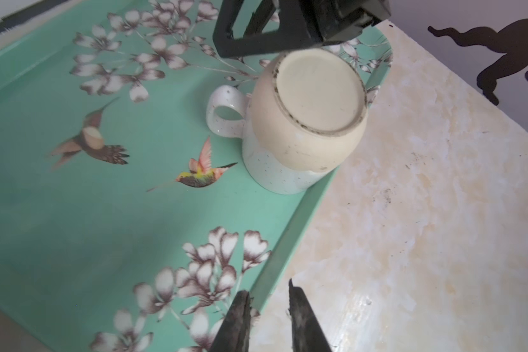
[INFO] camera-to-green tray near x=41, y=231 distance: 167 mm.
[INFO] left or right from the gripper to the green tray near x=41, y=231: Left.
